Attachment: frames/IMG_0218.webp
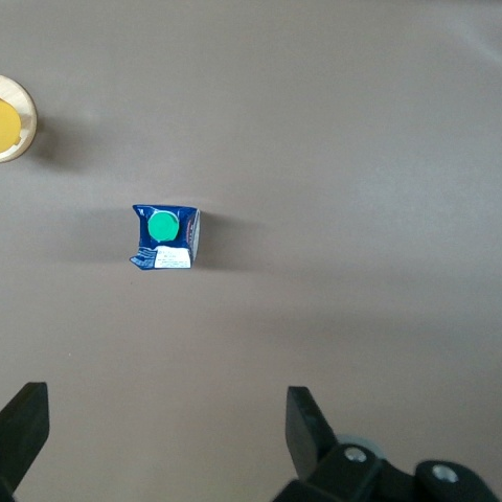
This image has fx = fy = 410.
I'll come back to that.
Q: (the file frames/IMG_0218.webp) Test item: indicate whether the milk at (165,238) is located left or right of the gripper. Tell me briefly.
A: From what I can see, left.
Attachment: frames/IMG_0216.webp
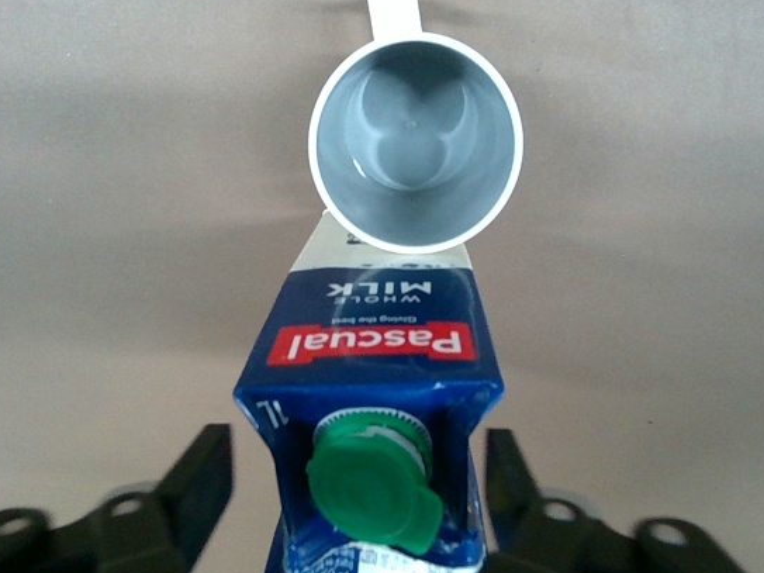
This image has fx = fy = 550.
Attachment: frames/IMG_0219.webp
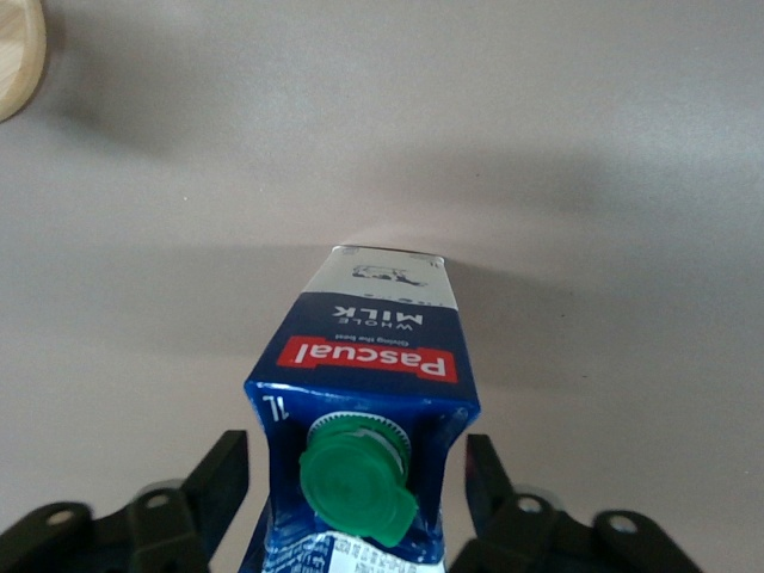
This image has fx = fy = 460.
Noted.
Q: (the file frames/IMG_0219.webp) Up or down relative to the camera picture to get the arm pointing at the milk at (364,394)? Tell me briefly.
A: Up, in the image.
